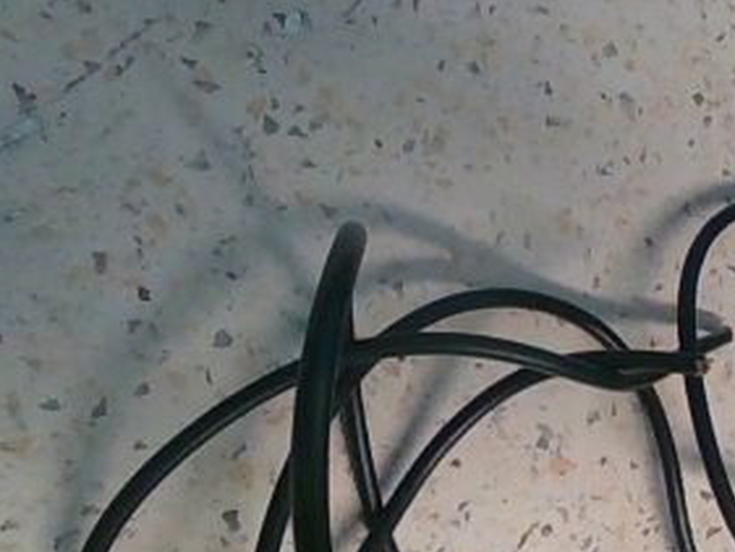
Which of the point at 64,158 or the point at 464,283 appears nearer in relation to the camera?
the point at 64,158

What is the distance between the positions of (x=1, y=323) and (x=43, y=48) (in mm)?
37

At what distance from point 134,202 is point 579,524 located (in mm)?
93

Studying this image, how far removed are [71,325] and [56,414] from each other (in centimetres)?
1.2

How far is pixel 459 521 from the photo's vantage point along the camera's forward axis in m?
0.17

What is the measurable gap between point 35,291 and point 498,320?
7.1cm

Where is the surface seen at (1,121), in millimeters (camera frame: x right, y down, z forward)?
(-47, -20, 141)

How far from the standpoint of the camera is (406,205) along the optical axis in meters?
0.16

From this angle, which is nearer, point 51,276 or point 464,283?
point 51,276

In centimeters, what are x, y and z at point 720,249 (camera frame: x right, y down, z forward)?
(6.8, -0.5, 18.9)

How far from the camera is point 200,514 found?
15.1 centimetres

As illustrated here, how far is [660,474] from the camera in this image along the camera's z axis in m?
0.18

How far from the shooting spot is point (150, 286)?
148 millimetres

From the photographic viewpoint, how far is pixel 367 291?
6.33 inches

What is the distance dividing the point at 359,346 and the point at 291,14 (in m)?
0.05

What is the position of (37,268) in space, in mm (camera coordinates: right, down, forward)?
(-43, -1, 143)

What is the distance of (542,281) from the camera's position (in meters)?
0.17

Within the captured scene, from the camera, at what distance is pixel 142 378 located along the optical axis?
14.8 centimetres

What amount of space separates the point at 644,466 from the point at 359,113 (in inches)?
3.24

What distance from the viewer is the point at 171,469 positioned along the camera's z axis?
0.473 ft
